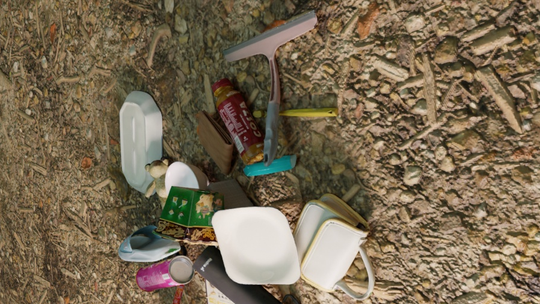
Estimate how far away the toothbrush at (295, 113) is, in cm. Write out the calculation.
Opposite edges: (252, 115), (337, 112)
Actual size across the line of sight ≈ 15.7 cm
Apparent size = √((337 − 252)² + (115 − 112)²) = 85 px
Focal length ≈ 550 px
Distance = focal length × actual size ÷ apparent size = 550 × 15.7 ÷ 85 = 101.6 cm
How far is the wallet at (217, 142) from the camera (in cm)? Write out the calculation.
Opposite edges: (195, 116), (231, 166)
Actual size across the line of sight ≈ 13.0 cm
Apparent size = √((231 − 195)² + (166 − 116)²) = 62 px
Distance = focal length × actual size ÷ apparent size = 550 × 13.0 ÷ 62 = 115.3 cm
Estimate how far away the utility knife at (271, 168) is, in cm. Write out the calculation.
Opposite edges: (244, 173), (297, 159)
Actual size across the line of sight ≈ 10.9 cm
Apparent size = √((297 − 244)² + (173 − 159)²) = 55 px
Distance = focal length × actual size ÷ apparent size = 550 × 10.9 ÷ 55 = 109.0 cm
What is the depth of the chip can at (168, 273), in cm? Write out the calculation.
Opposite edges: (136, 279), (193, 268)
Actual size across the line of sight ≈ 14.5 cm
Apparent size = √((193 − 136)² + (279 − 268)²) = 58 px
Distance = focal length × actual size ÷ apparent size = 550 × 14.5 ÷ 58 = 137.5 cm
